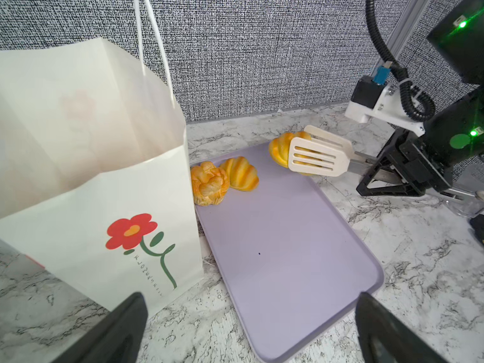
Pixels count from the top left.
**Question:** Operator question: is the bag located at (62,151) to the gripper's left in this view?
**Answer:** yes

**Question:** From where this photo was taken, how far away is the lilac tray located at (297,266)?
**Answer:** 37.4 centimetres

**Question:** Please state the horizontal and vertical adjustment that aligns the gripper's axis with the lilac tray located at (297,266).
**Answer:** 9.0 centimetres to the right, 20.4 centimetres down

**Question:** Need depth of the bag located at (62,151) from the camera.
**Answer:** 27.7 centimetres

